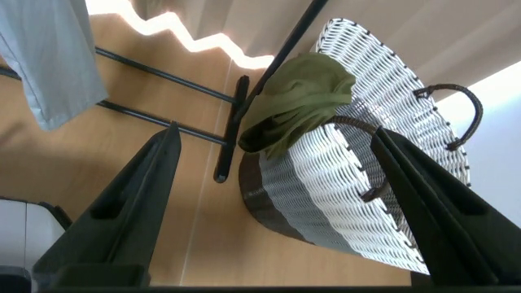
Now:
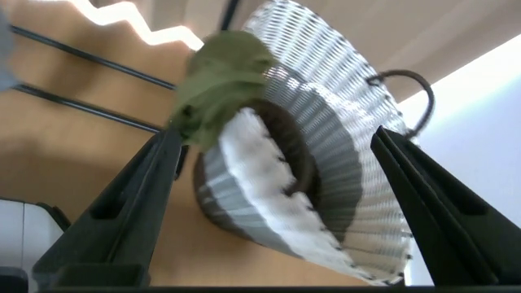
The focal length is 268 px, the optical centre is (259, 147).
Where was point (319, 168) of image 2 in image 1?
hidden
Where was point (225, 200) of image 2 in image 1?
[282, 201]
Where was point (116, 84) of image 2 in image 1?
[165, 92]
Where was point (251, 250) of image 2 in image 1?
[292, 247]
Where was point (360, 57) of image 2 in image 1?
[408, 71]
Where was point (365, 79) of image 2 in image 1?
[413, 91]
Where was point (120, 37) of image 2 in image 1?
[165, 46]
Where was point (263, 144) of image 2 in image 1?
[342, 155]
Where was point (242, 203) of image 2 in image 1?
[305, 205]
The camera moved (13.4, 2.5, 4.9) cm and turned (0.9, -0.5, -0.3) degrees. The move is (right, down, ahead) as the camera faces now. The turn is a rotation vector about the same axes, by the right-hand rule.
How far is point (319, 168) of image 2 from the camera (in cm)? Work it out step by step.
Same point in image 1: hidden, so can't triangulate
Depth ≈ 76.1 cm
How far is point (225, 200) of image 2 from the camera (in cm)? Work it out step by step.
Same point in image 1: (282, 201)
Lens distortion: small
With the camera's turn undone = (282, 201) rotated by (-0.9, 0.5, 0.3) degrees = (284, 206)
Parallax in x = 284 − 225 = 59 px
Pixels from centre = 284 − 259 = 25 px
Depth = (focal length × move right − pixels from centre × move ahead) / parallax = (268 × 13.4 − 25 × 4.9) / 59 = (3591.2 − 122.5) / 59 = 3468.7 / 59 = 58.8 cm
